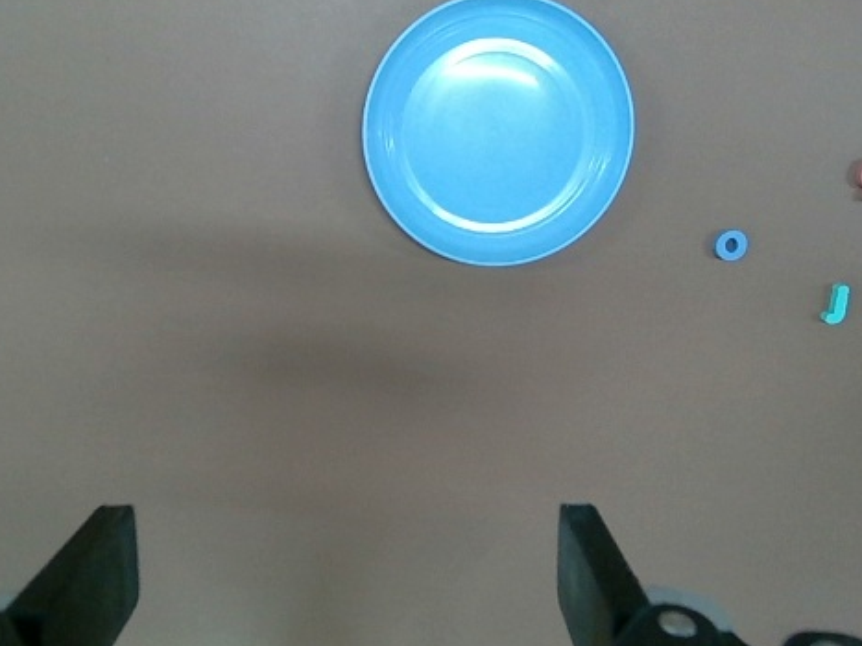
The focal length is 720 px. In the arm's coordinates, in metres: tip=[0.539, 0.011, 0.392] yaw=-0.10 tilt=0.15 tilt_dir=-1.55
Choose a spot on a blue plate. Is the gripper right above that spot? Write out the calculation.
Blue plate: pixel (497, 130)
Where the gripper would land: (372, 212)
Gap right in the picture ≈ 0.095 m
Gap up in the picture ≈ 0.061 m
Picture right, in the arm's axes = (cos(yaw), sin(yaw)) = (cos(-0.10), sin(-0.10)) = (0.995, -0.100)
Picture up, in the arm's axes = (-sin(yaw), cos(yaw)) = (0.100, 0.995)
Move = gap right × picture right + gap up × picture up = 0.095 × (0.995, -0.100) + 0.061 × (0.100, 0.995) = (0.101, 0.051) m
Target = tip + move = (0.539, 0.011) + (0.101, 0.051) = (0.640, 0.062) m
Distance to move = √(0.101² + 0.051²) = 0.113 m
Lined up (within 0.02 m)? 0.113 ≥ 0.02, so no
